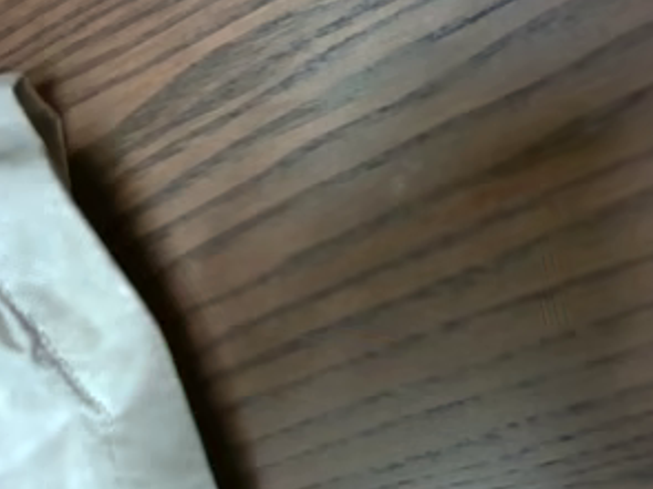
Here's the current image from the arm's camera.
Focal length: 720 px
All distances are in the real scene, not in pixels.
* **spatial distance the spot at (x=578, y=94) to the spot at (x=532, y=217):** 26 millimeters
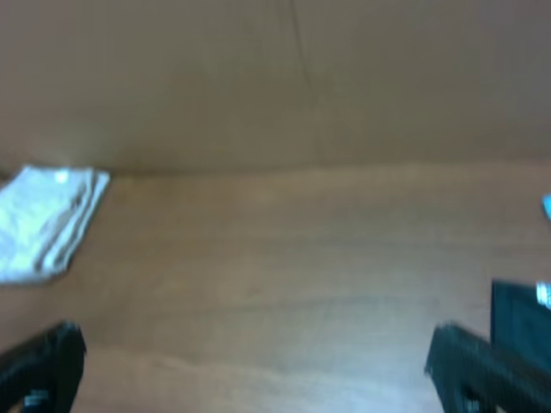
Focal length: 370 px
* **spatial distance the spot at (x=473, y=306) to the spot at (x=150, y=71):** 589 millimeters
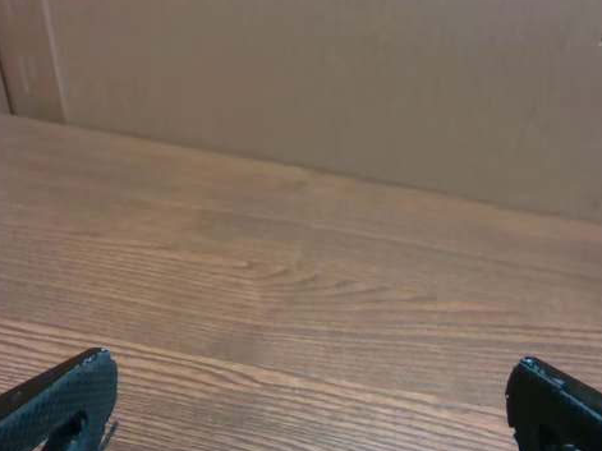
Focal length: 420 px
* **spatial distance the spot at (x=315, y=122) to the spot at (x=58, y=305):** 399 millimeters
